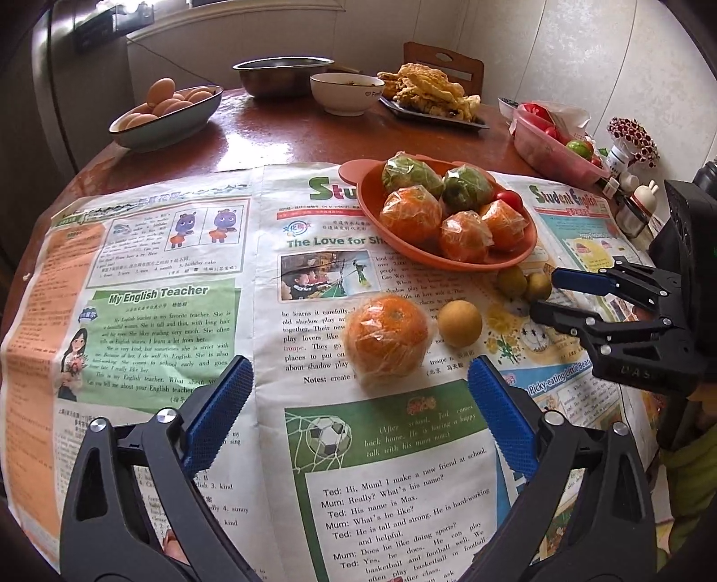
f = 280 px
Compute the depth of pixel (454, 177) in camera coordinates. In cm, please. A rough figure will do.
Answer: approximately 21 centimeters
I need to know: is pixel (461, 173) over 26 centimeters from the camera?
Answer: nope
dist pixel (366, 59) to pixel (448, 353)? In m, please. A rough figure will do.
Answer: approximately 1.33 meters
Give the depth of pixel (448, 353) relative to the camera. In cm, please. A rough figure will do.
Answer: approximately 15 centimeters
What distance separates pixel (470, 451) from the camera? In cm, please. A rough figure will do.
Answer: approximately 12 centimeters
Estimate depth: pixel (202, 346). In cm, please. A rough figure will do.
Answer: approximately 13 centimeters
